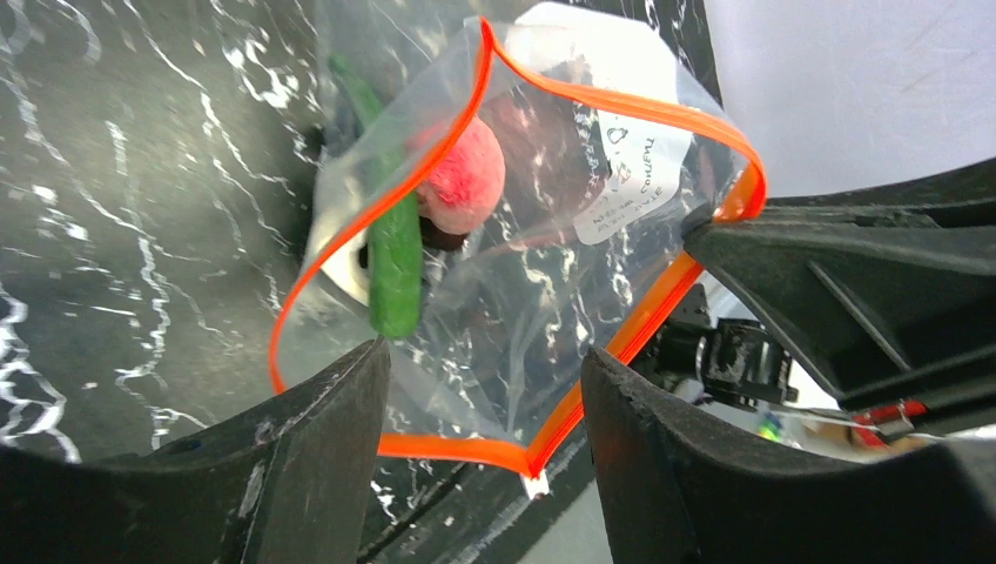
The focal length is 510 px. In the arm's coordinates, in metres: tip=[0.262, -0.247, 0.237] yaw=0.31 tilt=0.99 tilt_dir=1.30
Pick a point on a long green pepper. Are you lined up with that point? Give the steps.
Long green pepper: pixel (392, 234)
Where the gripper would land if lowered straight down: (264, 290)
Error right in the image ≈ 0.046 m
Error up in the image ≈ 0.035 m
Image right, in the arm's axes = (cos(yaw), sin(yaw)) = (cos(0.31), sin(0.31)) = (0.952, 0.305)
Image up, in the arm's axes = (-sin(yaw), cos(yaw)) = (-0.305, 0.952)
Move = error right × image right + error up × image up = 0.046 × (0.952, 0.305) + 0.035 × (-0.305, 0.952) = (0.033, 0.047) m
Goal = tip + move = (0.262, -0.247) + (0.033, 0.047) = (0.295, -0.200) m
Distance to move = √(0.033² + 0.047²) = 0.057 m
Lined up (within 0.02 m)? 0.057 ≥ 0.02, so no
